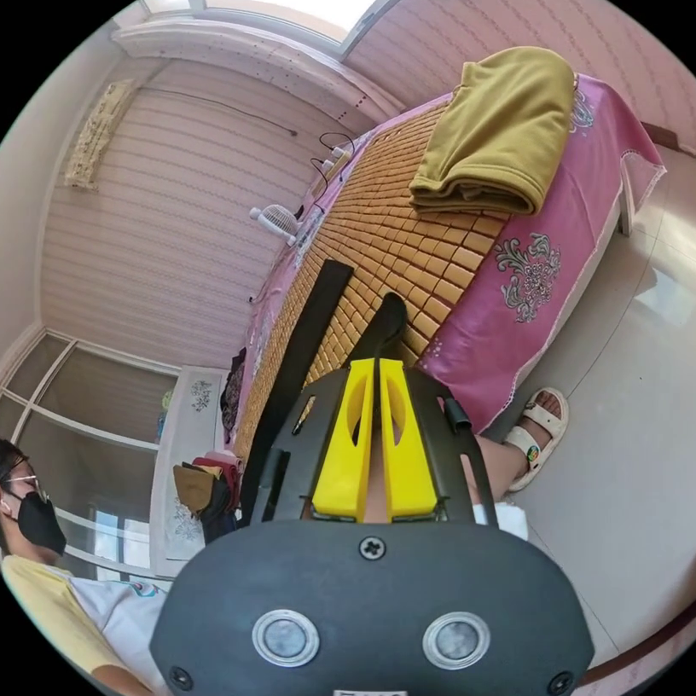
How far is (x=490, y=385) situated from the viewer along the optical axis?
1.145 feet

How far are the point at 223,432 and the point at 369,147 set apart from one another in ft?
6.84

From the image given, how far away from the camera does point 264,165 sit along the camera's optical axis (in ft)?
5.12

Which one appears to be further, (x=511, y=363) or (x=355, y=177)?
(x=355, y=177)

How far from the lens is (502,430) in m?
0.59

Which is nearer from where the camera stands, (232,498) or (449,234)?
(449,234)

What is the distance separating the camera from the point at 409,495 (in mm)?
58

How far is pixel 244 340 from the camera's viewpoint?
2.08 metres

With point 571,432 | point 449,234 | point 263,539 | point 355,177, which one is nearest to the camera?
point 263,539

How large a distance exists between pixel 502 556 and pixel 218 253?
7.569 ft

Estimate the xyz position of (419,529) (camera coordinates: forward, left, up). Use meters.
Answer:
(0.044, -0.016, -0.042)

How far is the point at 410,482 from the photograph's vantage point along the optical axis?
61 millimetres

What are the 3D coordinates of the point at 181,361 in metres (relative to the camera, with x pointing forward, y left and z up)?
(2.194, 1.761, -0.119)

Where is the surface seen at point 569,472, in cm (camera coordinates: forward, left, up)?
(38.4, -55.6, -31.7)

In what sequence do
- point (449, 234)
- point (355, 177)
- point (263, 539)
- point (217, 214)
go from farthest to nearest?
point (217, 214), point (355, 177), point (449, 234), point (263, 539)

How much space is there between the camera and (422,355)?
0.951 ft

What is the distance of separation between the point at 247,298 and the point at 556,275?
226.6 cm

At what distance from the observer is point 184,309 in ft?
6.45

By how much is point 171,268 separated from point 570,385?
262.8cm

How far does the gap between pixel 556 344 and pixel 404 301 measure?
542mm

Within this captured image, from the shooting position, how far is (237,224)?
1.76m

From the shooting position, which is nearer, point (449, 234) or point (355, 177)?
point (449, 234)

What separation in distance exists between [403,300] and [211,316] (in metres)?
2.25
